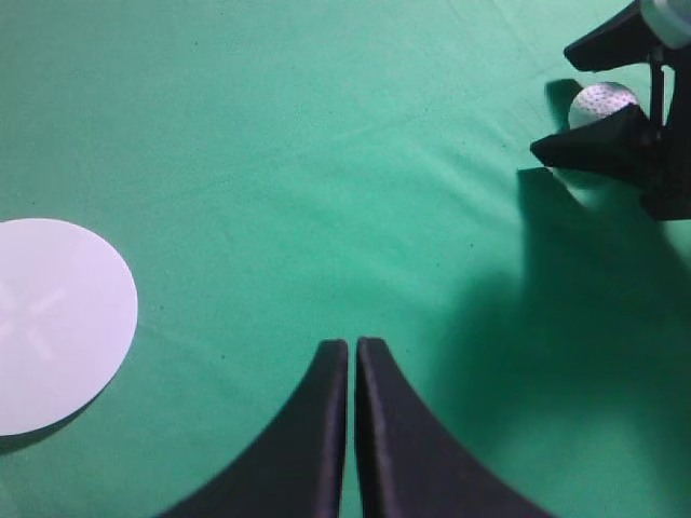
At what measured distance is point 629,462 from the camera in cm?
27.4

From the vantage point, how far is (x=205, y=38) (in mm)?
374

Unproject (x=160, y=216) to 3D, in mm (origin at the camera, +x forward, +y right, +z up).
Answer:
(322, -112, 15)

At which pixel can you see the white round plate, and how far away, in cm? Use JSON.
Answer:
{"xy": [54, 325], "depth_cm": 28.9}

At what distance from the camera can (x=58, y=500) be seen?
0.263 meters

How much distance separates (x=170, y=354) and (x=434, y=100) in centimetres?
22.9

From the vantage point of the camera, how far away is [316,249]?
31.5 centimetres

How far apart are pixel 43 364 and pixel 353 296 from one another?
16.8 centimetres

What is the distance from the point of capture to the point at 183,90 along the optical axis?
35.7cm

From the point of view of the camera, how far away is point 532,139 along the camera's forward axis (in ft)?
1.129

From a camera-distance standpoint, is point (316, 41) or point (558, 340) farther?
point (316, 41)

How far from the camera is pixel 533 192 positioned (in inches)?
12.99

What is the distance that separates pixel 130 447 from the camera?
0.897ft

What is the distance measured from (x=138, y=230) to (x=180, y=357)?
82mm

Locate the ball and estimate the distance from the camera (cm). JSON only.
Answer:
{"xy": [601, 103], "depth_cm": 31.0}

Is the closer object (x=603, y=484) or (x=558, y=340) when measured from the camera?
(x=603, y=484)

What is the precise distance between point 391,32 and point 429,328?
0.698 feet

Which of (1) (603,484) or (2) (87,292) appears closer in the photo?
(1) (603,484)

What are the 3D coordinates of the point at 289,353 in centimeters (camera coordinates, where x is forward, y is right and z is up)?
(29.3, -3.1, -6.2)
